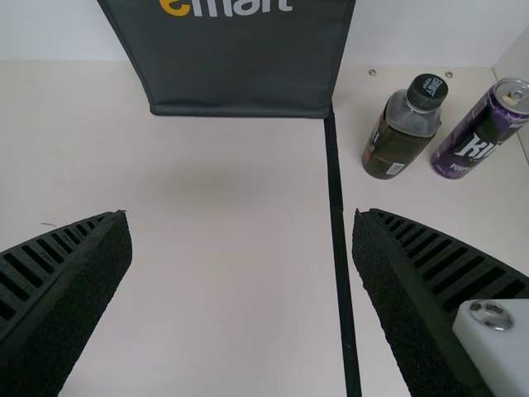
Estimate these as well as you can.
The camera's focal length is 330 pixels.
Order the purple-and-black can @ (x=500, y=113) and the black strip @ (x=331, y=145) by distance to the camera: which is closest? Looks like the purple-and-black can.
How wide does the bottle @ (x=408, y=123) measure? Around 0.066 m across.
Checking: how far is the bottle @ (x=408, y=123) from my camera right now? About 0.382 m.
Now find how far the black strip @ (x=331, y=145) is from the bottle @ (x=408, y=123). approx 0.153 m
